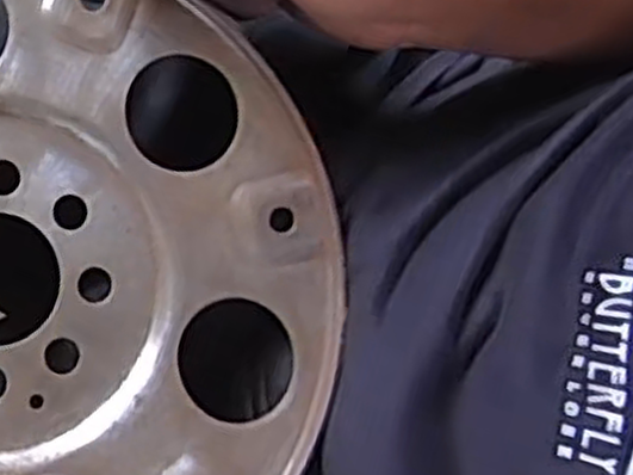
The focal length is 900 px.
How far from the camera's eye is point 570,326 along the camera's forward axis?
0.354 metres

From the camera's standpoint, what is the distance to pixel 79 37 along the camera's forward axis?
1.107 ft

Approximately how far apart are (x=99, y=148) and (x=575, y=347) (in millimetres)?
180

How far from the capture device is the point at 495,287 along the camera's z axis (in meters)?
0.373

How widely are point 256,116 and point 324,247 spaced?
5.8cm

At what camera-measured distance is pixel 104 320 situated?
338 millimetres

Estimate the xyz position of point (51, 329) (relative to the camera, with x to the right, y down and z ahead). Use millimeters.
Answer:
(-99, 35, 331)

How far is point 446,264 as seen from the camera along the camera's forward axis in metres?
0.374

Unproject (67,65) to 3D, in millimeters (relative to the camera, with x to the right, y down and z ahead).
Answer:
(-95, -66, 335)

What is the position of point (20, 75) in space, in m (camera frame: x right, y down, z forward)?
(-0.112, -0.061, 0.327)

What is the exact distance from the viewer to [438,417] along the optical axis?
1.193 feet

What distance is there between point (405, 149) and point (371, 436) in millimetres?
126

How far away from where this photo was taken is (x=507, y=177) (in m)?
0.385

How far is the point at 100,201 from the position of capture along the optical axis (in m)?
0.341

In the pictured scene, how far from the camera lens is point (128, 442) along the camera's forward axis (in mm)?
335
